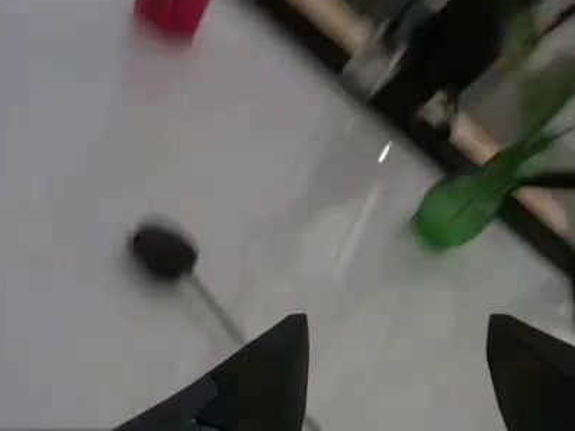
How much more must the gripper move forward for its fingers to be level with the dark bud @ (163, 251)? 202 mm.
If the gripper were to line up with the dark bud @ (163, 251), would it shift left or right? Left.
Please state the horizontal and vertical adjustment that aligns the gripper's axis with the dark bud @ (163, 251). Left 142 mm, down 50 mm.
